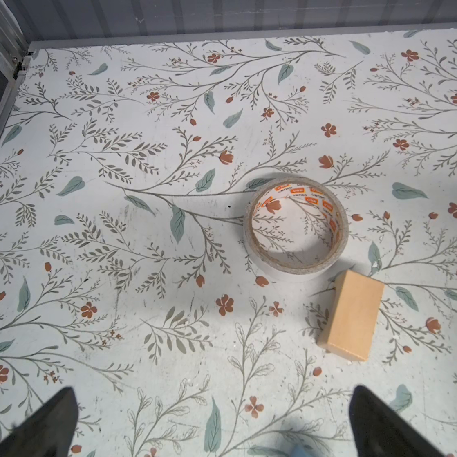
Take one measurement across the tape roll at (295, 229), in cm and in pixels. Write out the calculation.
Physical size ≈ 9.3 cm
Opposite edges: (264, 268), (326, 188)
Size in pixels = √((326 - 264)² + (268 - 188)²) = 101 px
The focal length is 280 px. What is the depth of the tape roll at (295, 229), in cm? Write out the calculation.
Depth = focal length · physical size / size in pixels = 280 · 9.3 / 101 = 25.8 cm
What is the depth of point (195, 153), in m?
0.310
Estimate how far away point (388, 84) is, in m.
0.320
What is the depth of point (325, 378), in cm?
22.4
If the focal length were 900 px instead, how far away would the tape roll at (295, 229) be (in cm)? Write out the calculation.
Depth = focal length · physical size / size in pixels = 900 · 9.3 / 101 = 82.9 cm
